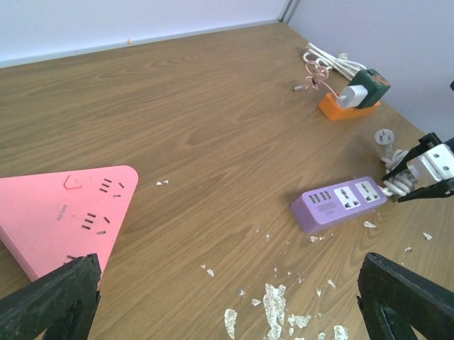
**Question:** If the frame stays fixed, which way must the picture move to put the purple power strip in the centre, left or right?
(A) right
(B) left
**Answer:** B

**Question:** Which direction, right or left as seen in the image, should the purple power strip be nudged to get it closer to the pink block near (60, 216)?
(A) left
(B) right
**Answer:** A

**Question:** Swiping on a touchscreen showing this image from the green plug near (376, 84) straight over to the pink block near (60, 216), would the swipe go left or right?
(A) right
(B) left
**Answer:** B

